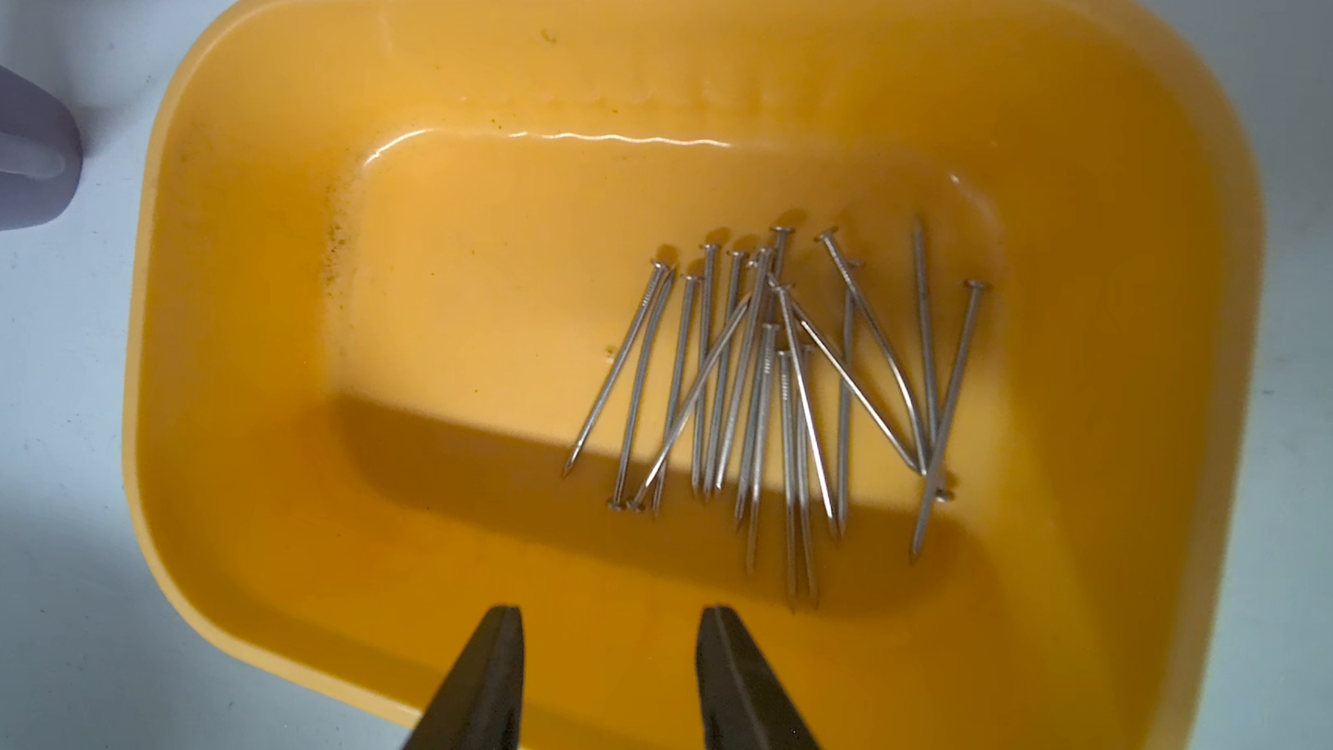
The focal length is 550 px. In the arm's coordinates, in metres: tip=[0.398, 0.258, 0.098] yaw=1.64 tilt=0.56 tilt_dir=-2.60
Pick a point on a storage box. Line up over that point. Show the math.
Storage box: at (415, 262)
Where the gripper would land: (681, 501)
Offset right in the image ≈ -0.096 m
Offset up in the image ≈ 0.073 m
Image right, in the arm's axes = (cos(yaw), sin(yaw)) = (cos(1.64), sin(1.64)) = (-0.069, 0.998)
Image up, in the arm's axes = (-sin(yaw), cos(yaw)) = (-0.998, -0.069)
Move = offset right × image right + offset up × image up = -0.096 × (-0.069, 0.998) + 0.073 × (-0.998, -0.069) = (-0.066, -0.101) m
Goal = tip + move = (0.398, 0.258) + (-0.066, -0.101) = (0.332, 0.157) m
Length of the move = √((-0.066)² + (-0.101)²) = 0.121 m
Lined up already (within 0.02 m)? 0.121 ≥ 0.02, so no
